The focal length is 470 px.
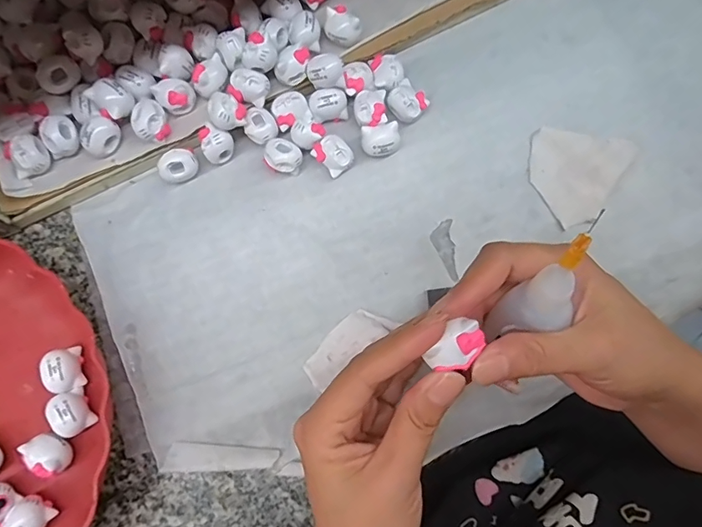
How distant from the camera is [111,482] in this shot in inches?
11.18

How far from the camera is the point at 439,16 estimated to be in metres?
0.333

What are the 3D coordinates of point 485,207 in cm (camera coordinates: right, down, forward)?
(9.1, -3.8, 31.9)

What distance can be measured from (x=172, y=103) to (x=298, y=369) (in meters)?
0.188

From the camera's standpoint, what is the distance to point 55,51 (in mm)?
294

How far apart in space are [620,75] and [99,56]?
359 millimetres

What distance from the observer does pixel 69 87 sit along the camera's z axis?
0.984 feet

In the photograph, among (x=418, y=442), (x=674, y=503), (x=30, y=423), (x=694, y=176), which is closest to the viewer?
(x=418, y=442)

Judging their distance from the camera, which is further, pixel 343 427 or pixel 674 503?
pixel 674 503

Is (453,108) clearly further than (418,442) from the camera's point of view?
Yes

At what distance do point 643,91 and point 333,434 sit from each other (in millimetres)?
325

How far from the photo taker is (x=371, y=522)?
189 millimetres

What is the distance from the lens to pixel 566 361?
0.189 meters

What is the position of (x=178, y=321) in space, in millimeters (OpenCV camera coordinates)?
(-111, 37, 302)

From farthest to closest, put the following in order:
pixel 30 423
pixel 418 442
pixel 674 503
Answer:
pixel 30 423 > pixel 674 503 > pixel 418 442

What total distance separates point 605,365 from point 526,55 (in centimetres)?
24.5

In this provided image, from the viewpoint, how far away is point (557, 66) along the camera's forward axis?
13.36 inches

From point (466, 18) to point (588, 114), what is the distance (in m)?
0.112

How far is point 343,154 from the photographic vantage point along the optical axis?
0.310 m

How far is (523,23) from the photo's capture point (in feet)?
1.134

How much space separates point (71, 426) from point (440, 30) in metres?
0.356

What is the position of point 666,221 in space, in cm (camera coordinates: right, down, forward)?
(21.2, -2.8, 31.6)

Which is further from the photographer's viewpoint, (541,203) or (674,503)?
(541,203)
